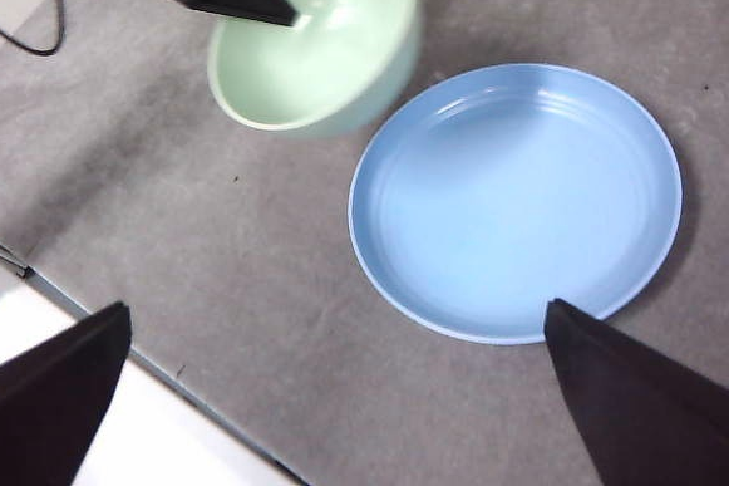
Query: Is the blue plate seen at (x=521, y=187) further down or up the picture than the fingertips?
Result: up
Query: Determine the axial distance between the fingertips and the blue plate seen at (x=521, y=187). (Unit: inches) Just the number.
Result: 9.6
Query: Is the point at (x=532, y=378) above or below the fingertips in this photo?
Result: below
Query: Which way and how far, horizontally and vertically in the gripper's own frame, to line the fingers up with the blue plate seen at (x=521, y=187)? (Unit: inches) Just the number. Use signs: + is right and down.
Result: (4.8, 2.6)
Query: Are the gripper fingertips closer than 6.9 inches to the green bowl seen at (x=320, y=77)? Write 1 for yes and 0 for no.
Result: 0
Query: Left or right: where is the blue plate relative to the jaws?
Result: right
